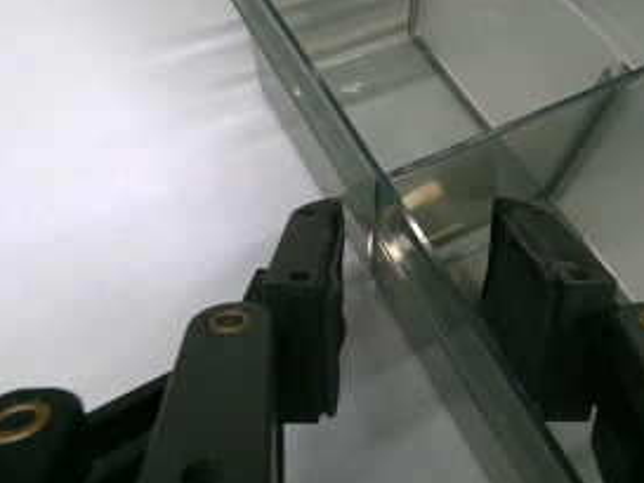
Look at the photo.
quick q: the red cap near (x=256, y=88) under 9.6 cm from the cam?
There isn't a red cap in this view.
